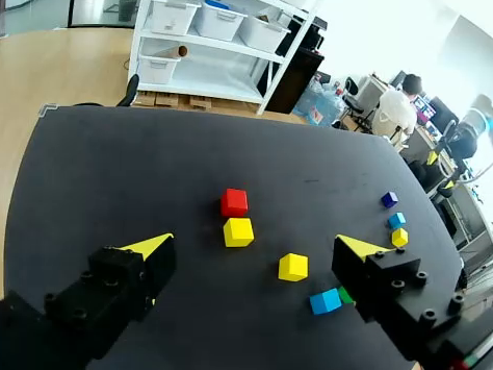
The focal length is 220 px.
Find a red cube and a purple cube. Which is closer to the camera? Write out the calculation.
Red cube: at (235, 199), depth ≈ 30.3 cm
Purple cube: at (390, 199), depth ≈ 48.6 cm
Comparison: 30.3 < 48.6
Closer to the camera: red cube
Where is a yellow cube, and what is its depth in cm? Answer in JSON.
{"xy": [292, 267], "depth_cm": 26.2}
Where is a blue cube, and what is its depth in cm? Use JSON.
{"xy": [328, 301], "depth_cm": 23.8}
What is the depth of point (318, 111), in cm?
221.9
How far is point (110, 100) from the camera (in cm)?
137.2
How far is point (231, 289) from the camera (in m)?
0.237
